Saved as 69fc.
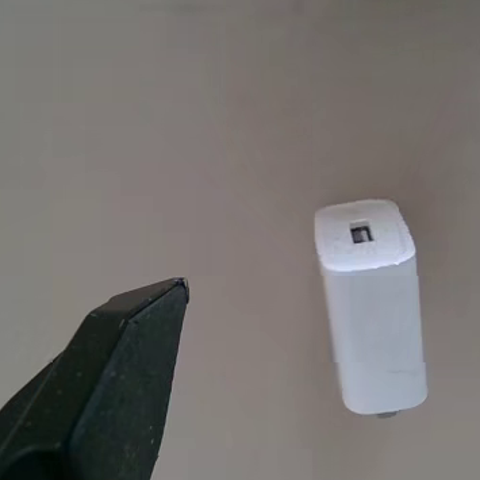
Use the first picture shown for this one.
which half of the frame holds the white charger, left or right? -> right
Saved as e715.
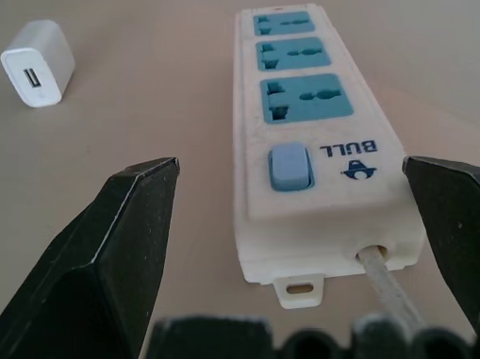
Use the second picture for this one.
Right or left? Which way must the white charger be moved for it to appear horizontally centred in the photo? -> right
